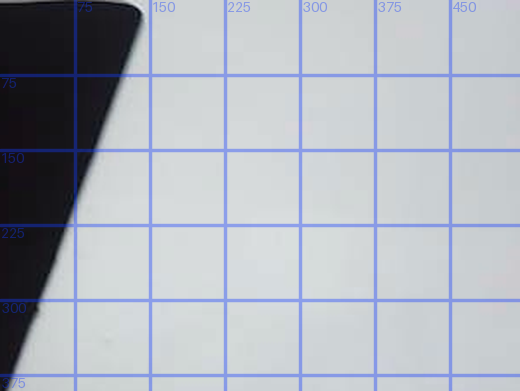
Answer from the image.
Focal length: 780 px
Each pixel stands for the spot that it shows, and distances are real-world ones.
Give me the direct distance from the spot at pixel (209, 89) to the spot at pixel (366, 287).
130 millimeters
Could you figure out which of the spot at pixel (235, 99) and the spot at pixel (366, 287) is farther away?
the spot at pixel (235, 99)
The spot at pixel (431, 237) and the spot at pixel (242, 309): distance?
78 millimeters
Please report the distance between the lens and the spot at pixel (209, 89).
370 millimeters
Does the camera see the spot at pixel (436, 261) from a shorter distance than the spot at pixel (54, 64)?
yep
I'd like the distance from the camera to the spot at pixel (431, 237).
307 millimeters
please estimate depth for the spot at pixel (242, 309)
283 millimeters
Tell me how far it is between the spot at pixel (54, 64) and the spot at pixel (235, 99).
95 millimeters
